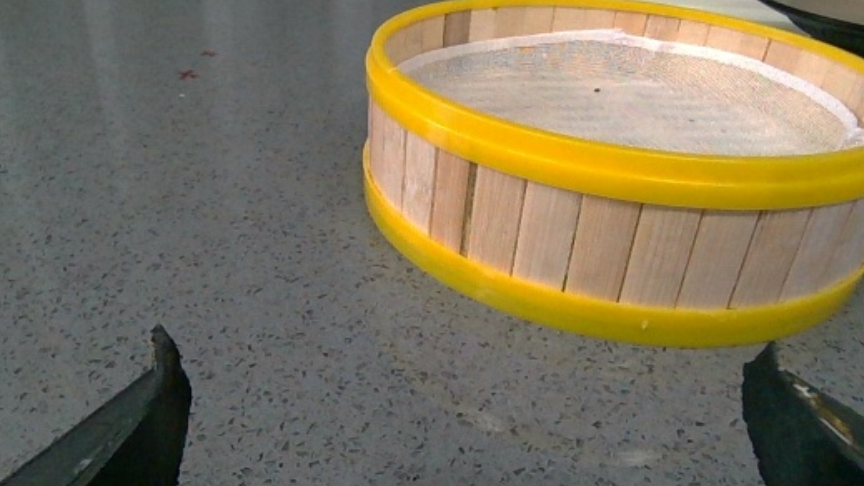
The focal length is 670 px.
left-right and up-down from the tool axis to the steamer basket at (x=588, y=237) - 4.9 centimeters to the right; 3.2 centimeters down
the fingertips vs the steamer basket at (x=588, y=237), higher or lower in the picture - lower
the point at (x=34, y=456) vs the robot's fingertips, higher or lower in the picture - lower
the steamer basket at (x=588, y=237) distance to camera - 20.6 centimeters
